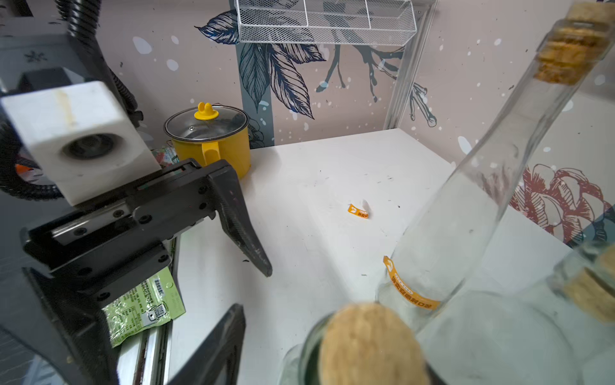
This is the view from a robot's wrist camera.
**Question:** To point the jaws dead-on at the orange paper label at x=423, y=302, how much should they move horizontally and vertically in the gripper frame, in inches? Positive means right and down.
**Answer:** 5.1, 4.9

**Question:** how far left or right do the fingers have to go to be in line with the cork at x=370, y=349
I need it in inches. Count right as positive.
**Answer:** 0.6

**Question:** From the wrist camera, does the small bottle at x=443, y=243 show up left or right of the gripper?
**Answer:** right

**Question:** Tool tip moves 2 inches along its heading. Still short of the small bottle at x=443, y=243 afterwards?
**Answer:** Yes.

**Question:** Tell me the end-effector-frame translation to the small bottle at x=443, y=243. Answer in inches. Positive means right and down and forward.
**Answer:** 5.0, 1.7, 3.9

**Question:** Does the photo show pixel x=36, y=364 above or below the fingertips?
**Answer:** Below.

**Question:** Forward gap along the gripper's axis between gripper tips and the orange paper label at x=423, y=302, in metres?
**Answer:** 0.101

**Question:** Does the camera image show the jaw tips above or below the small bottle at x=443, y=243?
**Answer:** Below.

